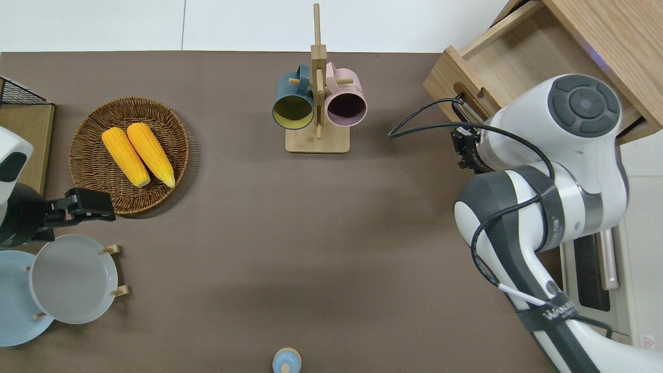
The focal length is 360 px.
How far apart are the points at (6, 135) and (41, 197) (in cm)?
9.1
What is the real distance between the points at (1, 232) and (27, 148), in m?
0.090
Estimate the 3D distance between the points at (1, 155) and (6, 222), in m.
0.073
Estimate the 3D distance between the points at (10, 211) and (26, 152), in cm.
6.5
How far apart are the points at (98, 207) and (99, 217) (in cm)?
3.6
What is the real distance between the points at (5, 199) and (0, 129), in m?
0.068
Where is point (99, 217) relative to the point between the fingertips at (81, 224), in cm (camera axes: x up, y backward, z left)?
1.3, 4.2, -5.3
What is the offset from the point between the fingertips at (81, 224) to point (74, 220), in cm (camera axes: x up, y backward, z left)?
1.2, 6.7, -3.9
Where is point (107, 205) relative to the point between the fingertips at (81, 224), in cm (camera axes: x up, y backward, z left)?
2.9, 4.8, -6.9
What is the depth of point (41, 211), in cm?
40.4
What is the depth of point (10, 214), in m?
0.365
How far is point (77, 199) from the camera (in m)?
0.426
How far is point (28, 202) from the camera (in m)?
0.388
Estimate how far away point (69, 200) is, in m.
0.426
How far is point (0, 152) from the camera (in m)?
0.338
